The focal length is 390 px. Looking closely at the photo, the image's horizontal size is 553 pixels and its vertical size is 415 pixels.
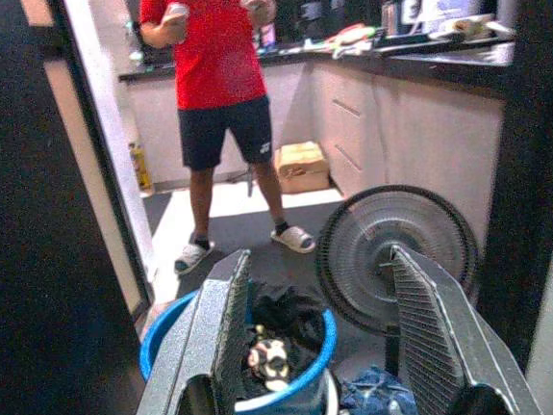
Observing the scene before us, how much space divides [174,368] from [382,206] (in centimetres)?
79.8

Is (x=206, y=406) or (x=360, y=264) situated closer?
(x=206, y=406)

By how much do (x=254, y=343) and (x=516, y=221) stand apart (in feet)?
1.672

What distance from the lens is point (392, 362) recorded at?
1.001 m

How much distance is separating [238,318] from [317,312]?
24.64 inches

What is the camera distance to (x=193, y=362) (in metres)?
0.071

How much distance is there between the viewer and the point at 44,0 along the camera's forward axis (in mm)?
1074

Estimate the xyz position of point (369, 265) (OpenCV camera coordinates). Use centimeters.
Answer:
(20.4, 12.7, 86.2)

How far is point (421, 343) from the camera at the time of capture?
8.4 centimetres

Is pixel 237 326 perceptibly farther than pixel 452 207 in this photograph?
No

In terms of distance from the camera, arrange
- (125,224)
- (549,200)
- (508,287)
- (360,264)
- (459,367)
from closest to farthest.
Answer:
1. (459,367)
2. (549,200)
3. (508,287)
4. (360,264)
5. (125,224)

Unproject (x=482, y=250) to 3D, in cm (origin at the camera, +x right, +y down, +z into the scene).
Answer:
(40.5, 8.6, 77.5)

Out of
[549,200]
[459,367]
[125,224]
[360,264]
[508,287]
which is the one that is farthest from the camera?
[125,224]

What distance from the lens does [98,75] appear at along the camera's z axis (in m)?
1.294

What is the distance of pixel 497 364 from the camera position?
2.69 inches

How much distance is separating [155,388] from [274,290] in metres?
0.689

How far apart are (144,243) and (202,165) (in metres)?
0.389

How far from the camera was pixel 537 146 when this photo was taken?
0.611 metres

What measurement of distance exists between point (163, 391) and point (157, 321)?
63.2 cm

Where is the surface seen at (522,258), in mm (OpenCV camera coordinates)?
(432, 90, 691)

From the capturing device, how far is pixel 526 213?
0.655 meters

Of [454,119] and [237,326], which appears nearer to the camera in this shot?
[237,326]

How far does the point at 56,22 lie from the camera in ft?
3.653
